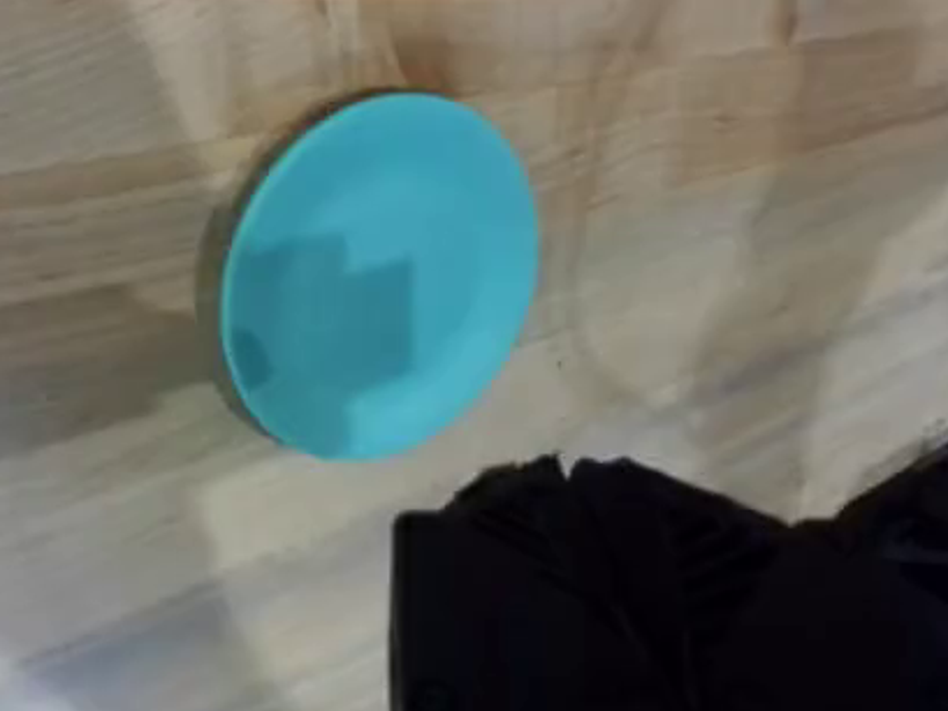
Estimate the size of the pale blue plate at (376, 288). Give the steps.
Actual size ≈ 11.2 cm
Edges: (304, 449), (453, 102)
Apparent size = √((453 − 304)² + (449 − 102)²) = 378 px
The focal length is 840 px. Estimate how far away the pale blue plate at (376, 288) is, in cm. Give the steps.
Distance = focal length × actual size ÷ apparent size = 840 × 11.2 ÷ 378 = 24.9 cm
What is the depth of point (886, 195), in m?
0.412
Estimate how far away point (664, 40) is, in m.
0.290
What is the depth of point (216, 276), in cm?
23.3
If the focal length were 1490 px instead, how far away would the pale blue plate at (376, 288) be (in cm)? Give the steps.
Distance = focal length × actual size ÷ apparent size = 1490 × 11.2 ÷ 378 = 44.1 cm
